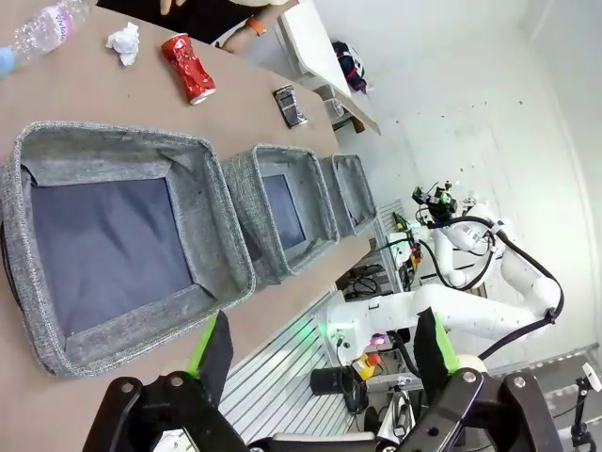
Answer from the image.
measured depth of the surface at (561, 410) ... 238 cm
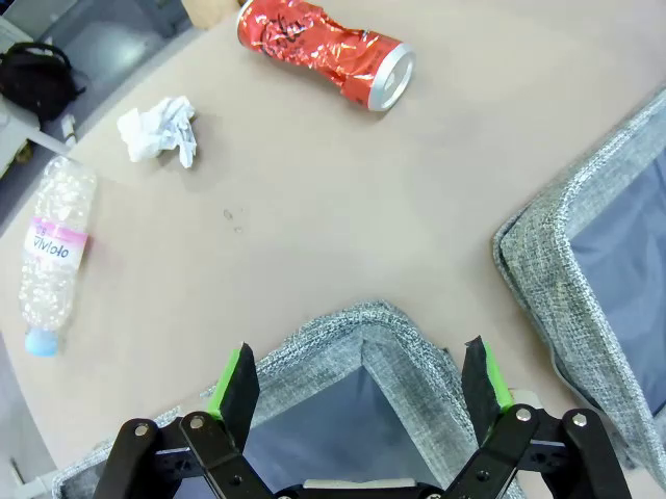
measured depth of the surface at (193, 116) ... 28 cm
